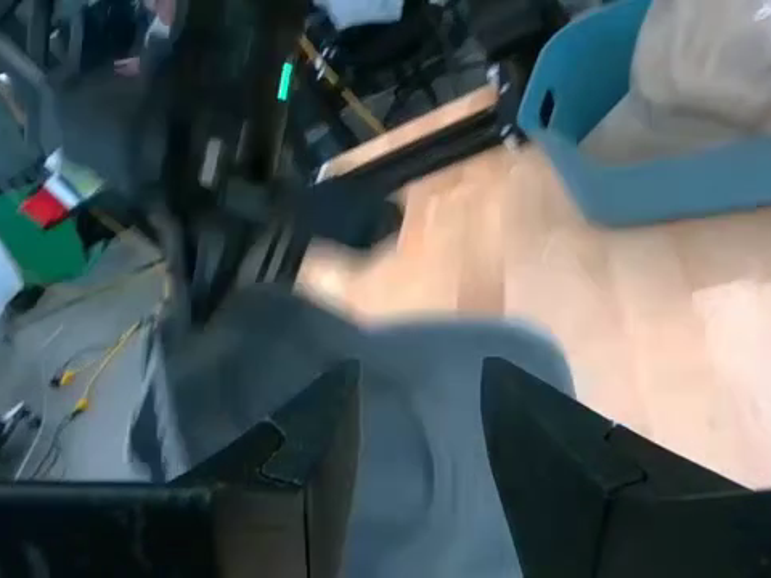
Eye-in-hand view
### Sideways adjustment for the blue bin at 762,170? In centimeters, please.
25.7 centimeters right.

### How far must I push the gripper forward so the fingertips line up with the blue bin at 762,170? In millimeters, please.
It's 269 millimeters.

